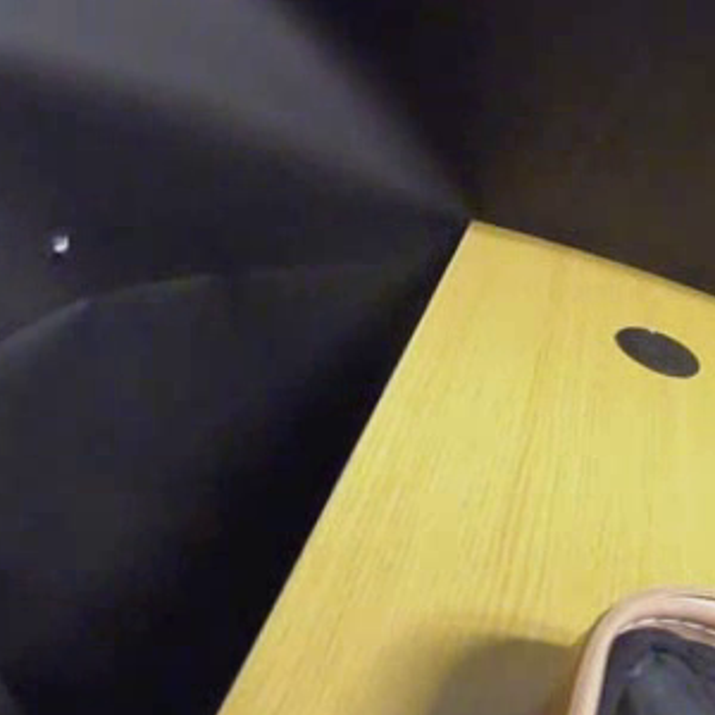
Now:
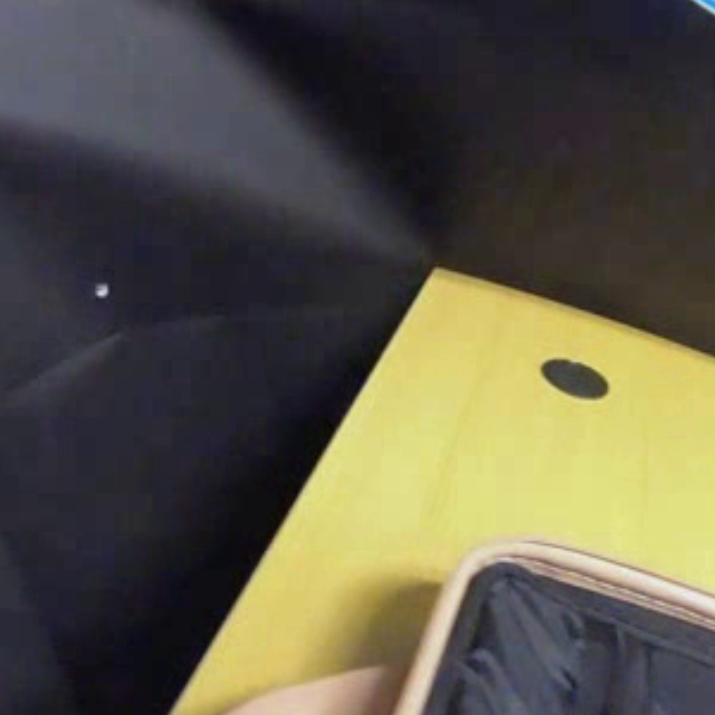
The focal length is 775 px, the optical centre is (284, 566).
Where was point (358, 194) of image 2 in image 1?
[379, 131]
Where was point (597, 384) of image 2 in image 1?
[684, 360]
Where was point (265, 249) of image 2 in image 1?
[269, 193]
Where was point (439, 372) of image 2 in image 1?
[494, 343]
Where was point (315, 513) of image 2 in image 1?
[357, 519]
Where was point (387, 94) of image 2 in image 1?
[417, 8]
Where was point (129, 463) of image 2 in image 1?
[103, 461]
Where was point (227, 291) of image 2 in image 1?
[222, 246]
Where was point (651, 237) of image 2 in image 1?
out of view
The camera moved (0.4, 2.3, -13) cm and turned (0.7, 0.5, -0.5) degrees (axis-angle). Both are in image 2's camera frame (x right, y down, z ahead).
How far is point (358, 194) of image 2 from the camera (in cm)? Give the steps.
Same point in image 1: (379, 131)
Lens distortion: too large to triangulate
Estimated depth ≈ 59.7 cm
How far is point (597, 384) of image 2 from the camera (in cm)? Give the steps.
Same point in image 1: (684, 360)
Lens distortion: too large to triangulate
Estimated depth ≈ 57.7 cm
